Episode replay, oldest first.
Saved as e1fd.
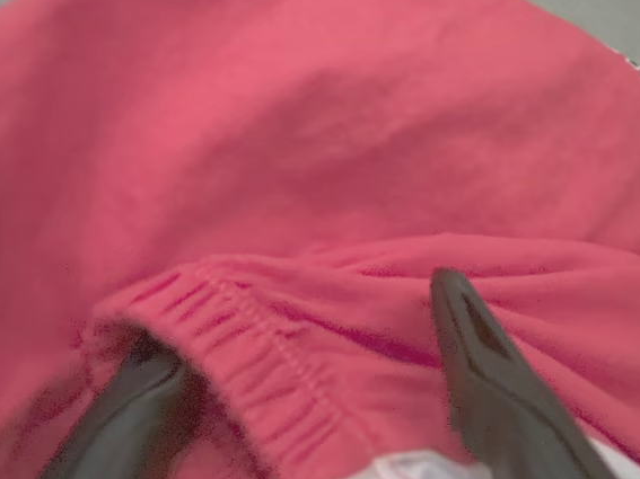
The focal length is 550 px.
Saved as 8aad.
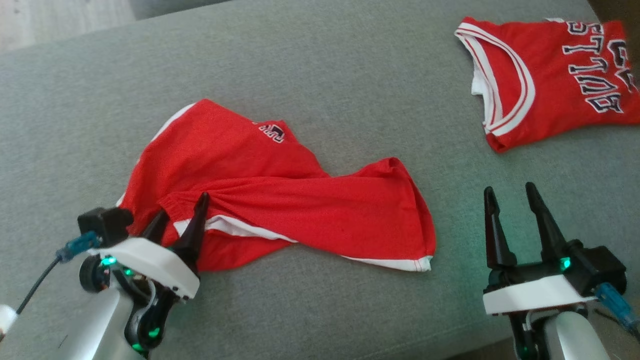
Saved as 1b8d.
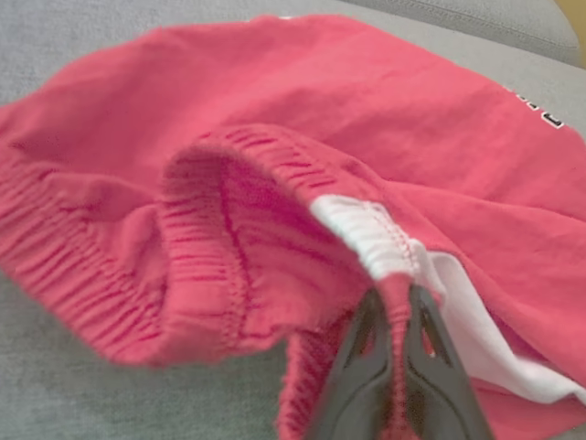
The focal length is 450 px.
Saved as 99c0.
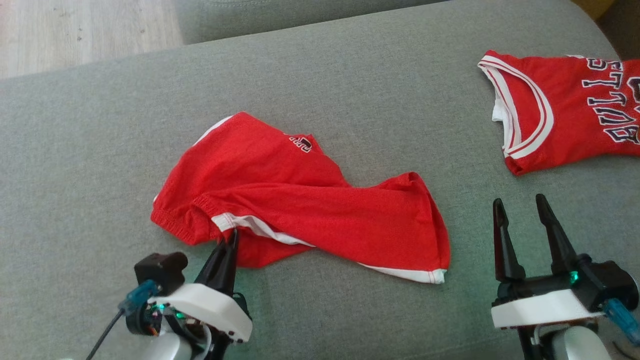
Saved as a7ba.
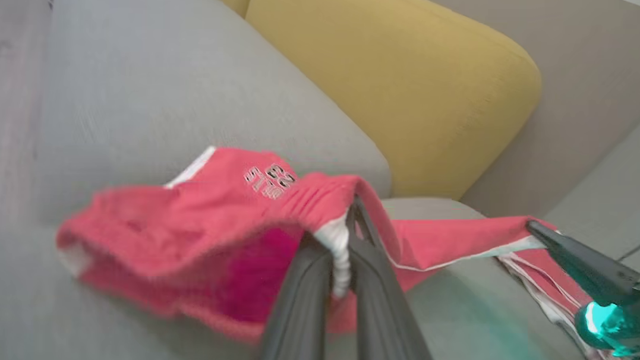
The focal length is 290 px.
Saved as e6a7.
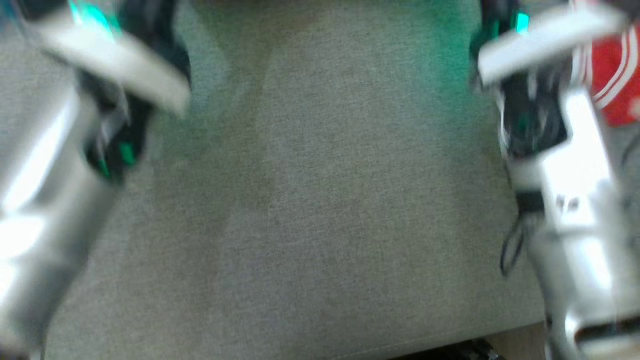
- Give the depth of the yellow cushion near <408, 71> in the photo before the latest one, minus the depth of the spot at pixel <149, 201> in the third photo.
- 20.3in.
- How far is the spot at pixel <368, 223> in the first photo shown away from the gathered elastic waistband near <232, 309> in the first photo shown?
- 1.7in.
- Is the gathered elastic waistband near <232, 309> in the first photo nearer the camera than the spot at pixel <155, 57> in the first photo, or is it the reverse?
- The gathered elastic waistband near <232, 309> in the first photo.
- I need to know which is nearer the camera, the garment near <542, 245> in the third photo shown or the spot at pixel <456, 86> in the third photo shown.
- The garment near <542, 245> in the third photo shown.
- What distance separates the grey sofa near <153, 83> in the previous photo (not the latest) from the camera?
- 15.9in.
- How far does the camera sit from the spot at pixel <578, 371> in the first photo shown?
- 4.8in.
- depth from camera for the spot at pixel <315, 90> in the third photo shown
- 6.8in.
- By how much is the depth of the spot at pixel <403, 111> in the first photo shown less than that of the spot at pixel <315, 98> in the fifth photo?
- 22.1in.
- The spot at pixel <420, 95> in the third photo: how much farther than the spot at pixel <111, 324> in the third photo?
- 2.6in.
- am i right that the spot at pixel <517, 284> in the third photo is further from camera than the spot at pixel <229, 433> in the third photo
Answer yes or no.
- Yes.
